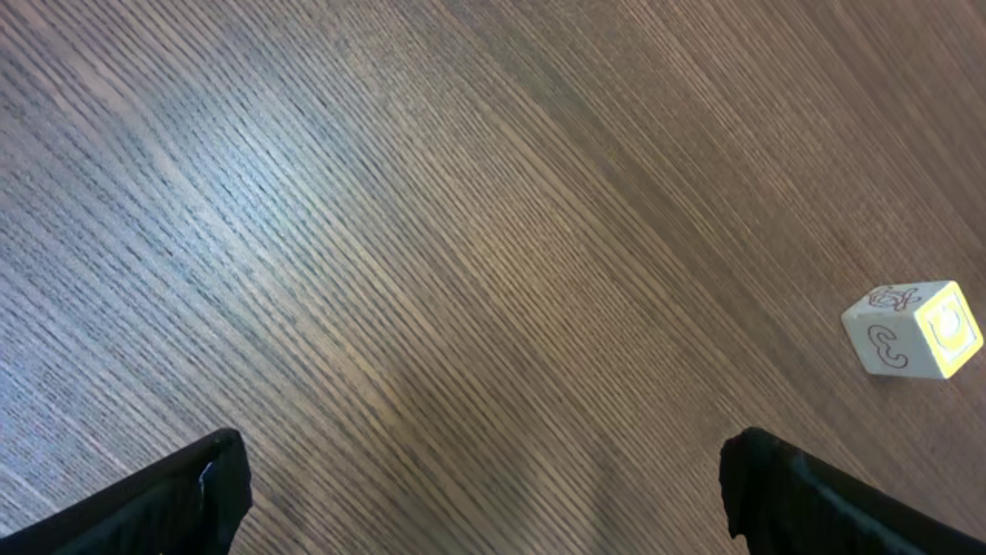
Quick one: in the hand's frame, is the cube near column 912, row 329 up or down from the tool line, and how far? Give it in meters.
down by 0.031
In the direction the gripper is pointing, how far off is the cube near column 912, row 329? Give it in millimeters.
97
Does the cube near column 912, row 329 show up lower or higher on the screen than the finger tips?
higher
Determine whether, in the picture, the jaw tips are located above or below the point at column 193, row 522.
above
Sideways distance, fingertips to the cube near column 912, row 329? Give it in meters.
right by 0.165
